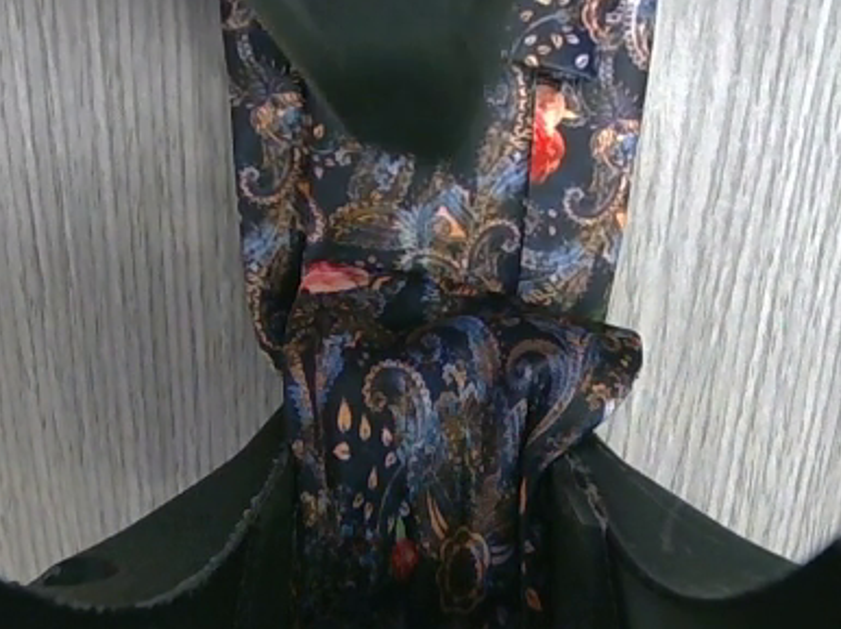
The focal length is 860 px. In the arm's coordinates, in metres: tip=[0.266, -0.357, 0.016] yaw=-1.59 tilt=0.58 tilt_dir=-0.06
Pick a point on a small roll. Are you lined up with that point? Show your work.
Small roll: at (430, 492)
Where the gripper would land: (431, 403)
Offset right in the picture ~ -0.001 m
Offset up in the picture ~ 0.006 m (measured parallel to the ground, though from here the point appears below the landing spot)
Picture right, in the arm's axes = (cos(yaw), sin(yaw)) = (cos(-1.59), sin(-1.59)) = (-0.019, -1.000)
Picture up, in the arm's axes = (-sin(yaw), cos(yaw)) = (1.000, -0.019)
Move = offset right * picture right + offset up * picture up = -0.001 * (-0.019, -1.000) + 0.006 * (1.000, -0.019) = (0.006, 0.001) m
New position = tip + move = (0.266, -0.357) + (0.006, 0.001) = (0.272, -0.356) m
Distance to move = sqrt(0.006**2 + 0.001**2) = 0.006 m
Lined up (within 0.02 m)? 0.006 < 0.02, so yes
